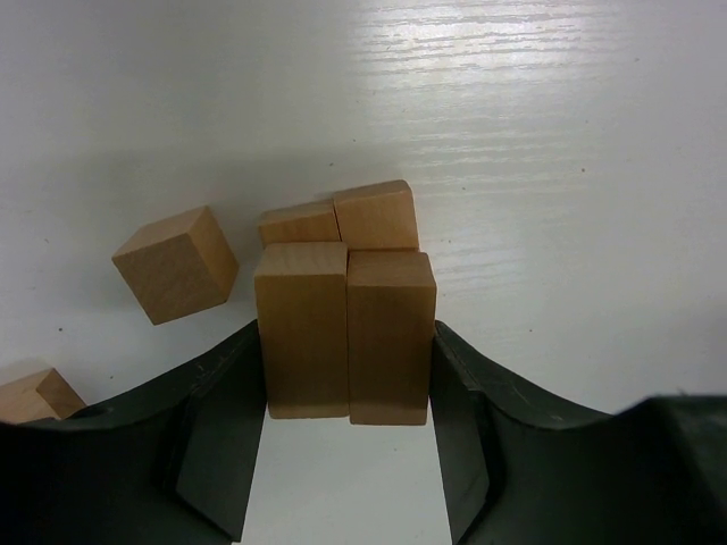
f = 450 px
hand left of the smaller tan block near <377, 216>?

yes

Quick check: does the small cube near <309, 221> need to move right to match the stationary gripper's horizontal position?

yes

